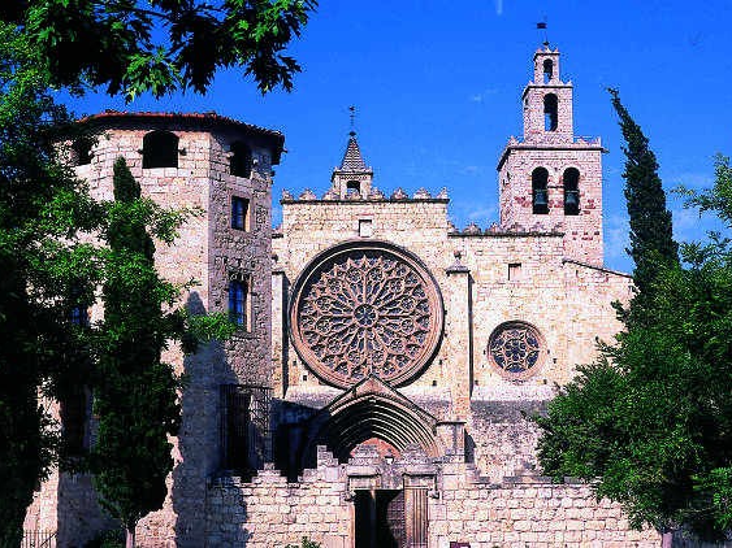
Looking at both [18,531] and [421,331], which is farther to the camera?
[421,331]

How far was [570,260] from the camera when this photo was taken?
37.3 m

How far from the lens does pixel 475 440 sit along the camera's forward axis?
3493 centimetres

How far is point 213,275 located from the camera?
28.3 m

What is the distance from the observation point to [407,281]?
122 ft

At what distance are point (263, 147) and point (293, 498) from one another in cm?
989

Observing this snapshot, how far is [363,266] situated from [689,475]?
17670 millimetres

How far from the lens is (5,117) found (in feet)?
62.1

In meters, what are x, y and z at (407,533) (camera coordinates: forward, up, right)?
(26.84, -6.41, 1.03)

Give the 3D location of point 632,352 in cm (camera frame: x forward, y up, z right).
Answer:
(2470, -179, 605)

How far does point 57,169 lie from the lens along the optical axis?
1990cm

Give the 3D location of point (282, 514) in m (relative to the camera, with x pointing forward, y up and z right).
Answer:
(26.46, -5.88, -2.03)

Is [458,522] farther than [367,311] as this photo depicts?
No

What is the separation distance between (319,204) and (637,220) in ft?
35.2

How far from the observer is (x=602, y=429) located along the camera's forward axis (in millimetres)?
26601

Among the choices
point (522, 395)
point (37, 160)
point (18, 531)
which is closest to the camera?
point (37, 160)

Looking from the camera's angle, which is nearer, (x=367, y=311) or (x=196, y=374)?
(x=196, y=374)

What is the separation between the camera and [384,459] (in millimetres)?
27347

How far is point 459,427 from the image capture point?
35.1 m

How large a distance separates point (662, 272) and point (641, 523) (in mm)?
7346

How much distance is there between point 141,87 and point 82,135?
47.2 ft

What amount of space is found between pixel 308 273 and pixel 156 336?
1405 centimetres

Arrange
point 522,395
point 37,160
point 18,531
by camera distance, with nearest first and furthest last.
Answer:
point 37,160 < point 18,531 < point 522,395
